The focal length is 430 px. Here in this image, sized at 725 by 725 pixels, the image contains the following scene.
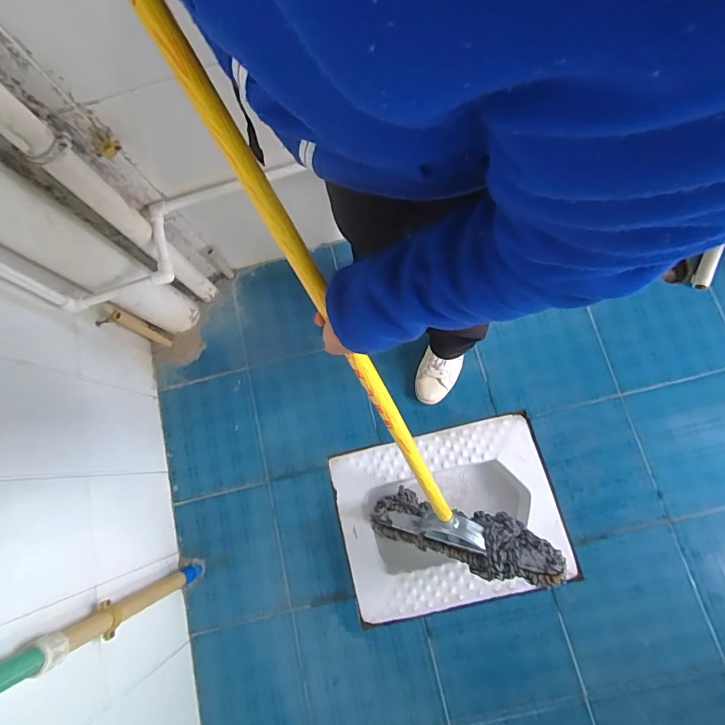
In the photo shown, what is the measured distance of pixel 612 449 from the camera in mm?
1041

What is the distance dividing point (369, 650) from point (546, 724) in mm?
418

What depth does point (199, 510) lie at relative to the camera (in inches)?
43.17

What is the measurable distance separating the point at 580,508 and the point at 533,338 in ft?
1.40

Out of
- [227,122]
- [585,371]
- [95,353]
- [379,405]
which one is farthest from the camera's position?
[585,371]

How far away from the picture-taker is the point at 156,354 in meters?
1.17

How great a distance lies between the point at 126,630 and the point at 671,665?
1173 mm

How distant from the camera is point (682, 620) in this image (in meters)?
0.96

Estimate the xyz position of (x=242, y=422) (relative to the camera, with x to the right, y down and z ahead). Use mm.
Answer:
(-321, 159, 1136)

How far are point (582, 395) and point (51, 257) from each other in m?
1.17

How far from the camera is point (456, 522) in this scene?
73.7 cm

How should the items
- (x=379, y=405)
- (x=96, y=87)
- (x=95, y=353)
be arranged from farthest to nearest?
1. (x=95, y=353)
2. (x=96, y=87)
3. (x=379, y=405)

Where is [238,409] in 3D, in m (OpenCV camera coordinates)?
(-0.334, 0.125, 1.144)

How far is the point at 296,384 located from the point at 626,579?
3.041 feet

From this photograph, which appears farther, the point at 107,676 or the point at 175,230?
the point at 175,230

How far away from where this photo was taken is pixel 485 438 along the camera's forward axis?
107.2 cm

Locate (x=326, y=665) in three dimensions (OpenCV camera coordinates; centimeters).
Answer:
(-8.4, 71.5, 100.5)

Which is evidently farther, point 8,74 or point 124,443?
point 124,443

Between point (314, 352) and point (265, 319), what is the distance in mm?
172

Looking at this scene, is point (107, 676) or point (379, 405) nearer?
point (379, 405)

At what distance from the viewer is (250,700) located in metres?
1.00

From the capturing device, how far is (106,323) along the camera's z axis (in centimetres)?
99.8

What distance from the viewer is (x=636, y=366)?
3.450 feet
